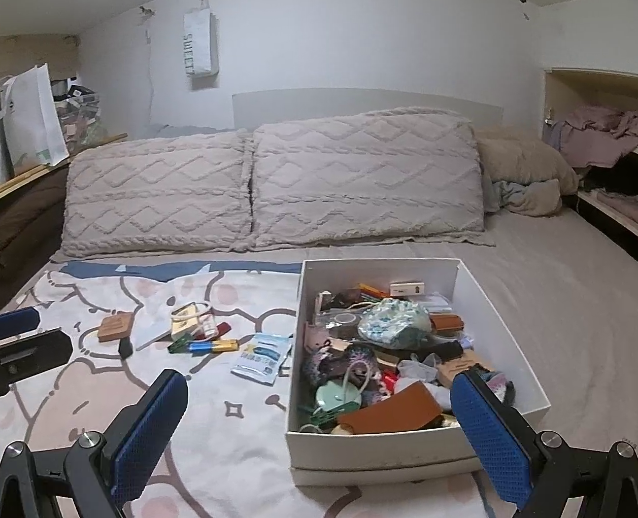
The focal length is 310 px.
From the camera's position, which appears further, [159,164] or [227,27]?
[227,27]

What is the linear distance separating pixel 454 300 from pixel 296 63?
109.8cm

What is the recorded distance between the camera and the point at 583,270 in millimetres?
616

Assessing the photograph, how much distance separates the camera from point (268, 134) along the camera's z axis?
891 mm

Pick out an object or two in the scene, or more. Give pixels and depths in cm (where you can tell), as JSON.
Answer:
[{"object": "white bag", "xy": [34, 122]}, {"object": "blue-and-white packet", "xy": [262, 352], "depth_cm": 45.4}, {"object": "white box", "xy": [298, 340], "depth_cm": 35.1}, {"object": "wooden block", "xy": [115, 327], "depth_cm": 50.5}]

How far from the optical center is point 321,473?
0.256 meters

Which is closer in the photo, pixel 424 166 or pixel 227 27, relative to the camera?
pixel 424 166

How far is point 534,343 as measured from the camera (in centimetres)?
44.4

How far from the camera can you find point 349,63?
1.088 meters

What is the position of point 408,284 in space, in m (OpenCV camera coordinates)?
(0.144, 0.040, 0.488)

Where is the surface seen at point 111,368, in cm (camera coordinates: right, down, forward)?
(-35.7, 18.0, 42.7)

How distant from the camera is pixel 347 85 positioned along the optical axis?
1135 millimetres

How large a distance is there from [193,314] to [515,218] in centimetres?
100.5

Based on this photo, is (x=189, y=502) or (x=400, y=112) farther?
(x=400, y=112)

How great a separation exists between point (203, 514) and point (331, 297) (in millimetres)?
368

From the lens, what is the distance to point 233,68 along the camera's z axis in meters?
1.099

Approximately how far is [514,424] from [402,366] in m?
0.288

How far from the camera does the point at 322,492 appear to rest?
0.265m
